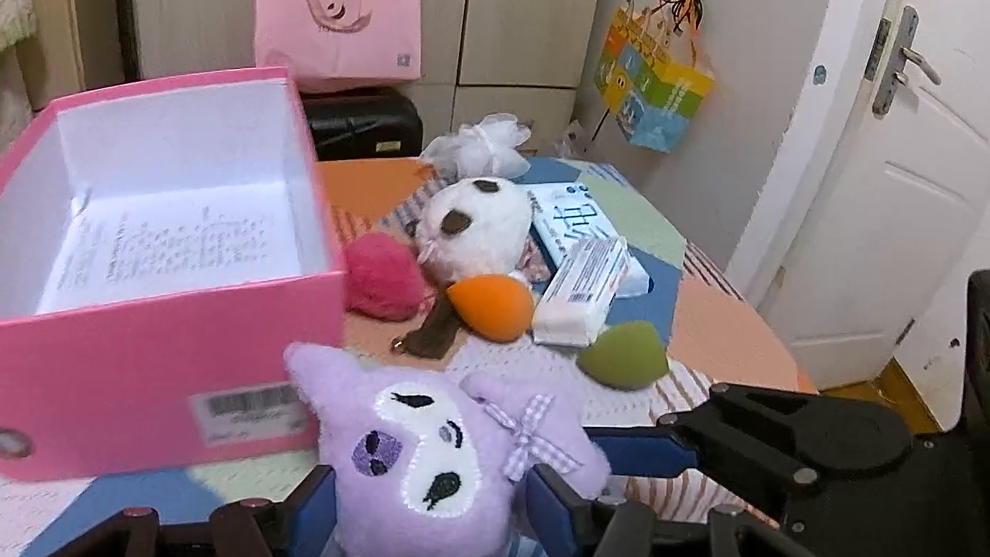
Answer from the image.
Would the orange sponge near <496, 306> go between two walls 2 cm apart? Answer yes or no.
No.

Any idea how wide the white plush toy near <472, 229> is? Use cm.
7.9 cm.

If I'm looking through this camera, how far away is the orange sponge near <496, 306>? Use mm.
320 mm.

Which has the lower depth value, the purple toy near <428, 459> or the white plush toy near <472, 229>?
The purple toy.

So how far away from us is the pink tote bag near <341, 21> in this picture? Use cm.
84.5 cm.

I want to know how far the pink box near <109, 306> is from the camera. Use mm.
166 mm.

